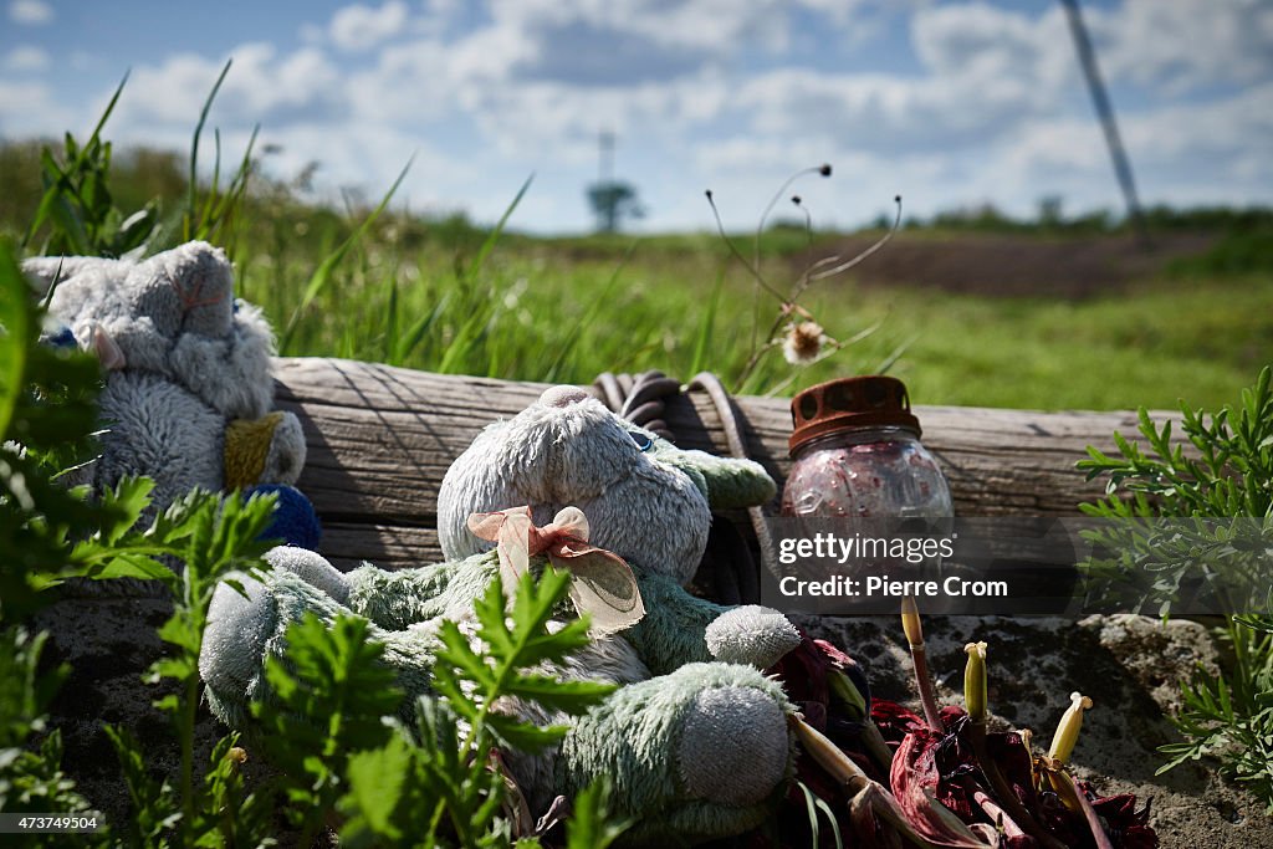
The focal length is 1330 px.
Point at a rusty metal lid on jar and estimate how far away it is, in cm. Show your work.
Location: (850, 408)
Endpoints: (792, 417), (909, 399)
Size in pixels = √((909 − 792)² + (417 − 399)²) = 118 px
Actual size ≈ 6.5 cm
Depth = focal length × actual size / size in pixels = 1330 × 6.5 / 118 = 73.3 cm
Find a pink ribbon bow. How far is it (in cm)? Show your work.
Location: (568, 553)
Endpoints: (474, 513), (644, 613)
Size in pixels = √((644 − 474)² + (613 − 513)²) = 197 px
Actual size ≈ 8.8 cm
Depth = focal length × actual size / size in pixels = 1330 × 8.8 / 197 = 59.4 cm
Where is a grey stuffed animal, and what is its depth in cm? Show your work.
Location: (175, 372)
Endpoints: (95, 257), (255, 484)
Size in pixels = √((255 − 95)² + (484 − 257)²) = 278 px
Actual size ≈ 15.0 cm
Depth = focal length × actual size / size in pixels = 1330 × 15.0 / 278 = 71.8 cm
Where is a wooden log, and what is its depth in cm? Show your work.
Location: (440, 422)
Endpoints: (313, 446), (1160, 415)
Size in pixels = √((1160 − 313)² + (446 − 415)²) = 848 px
Actual size ≈ 54.4 cm
Depth = focal length × actual size / size in pixels = 1330 × 54.4 / 848 = 85.3 cm
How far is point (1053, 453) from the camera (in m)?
0.886
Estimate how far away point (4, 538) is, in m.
0.406
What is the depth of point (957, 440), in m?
0.892
